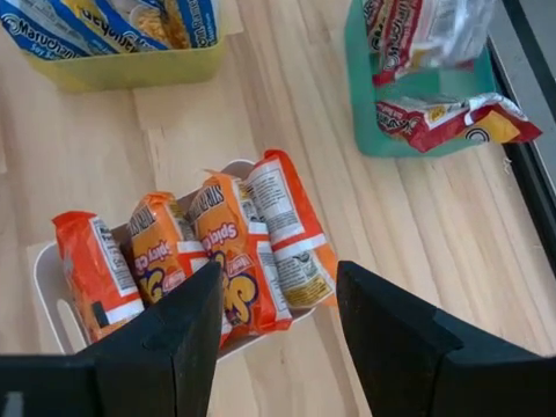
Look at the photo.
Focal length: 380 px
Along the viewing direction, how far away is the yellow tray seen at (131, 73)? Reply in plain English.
It's 36.0 cm away.
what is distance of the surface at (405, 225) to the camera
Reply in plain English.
Maybe 40.8 cm.
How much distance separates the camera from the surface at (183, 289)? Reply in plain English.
It's 8.3 cm away.
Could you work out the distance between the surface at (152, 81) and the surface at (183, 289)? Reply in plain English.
It comes to 35.4 cm.
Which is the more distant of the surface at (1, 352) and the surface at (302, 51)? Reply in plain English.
Probably the surface at (302, 51).
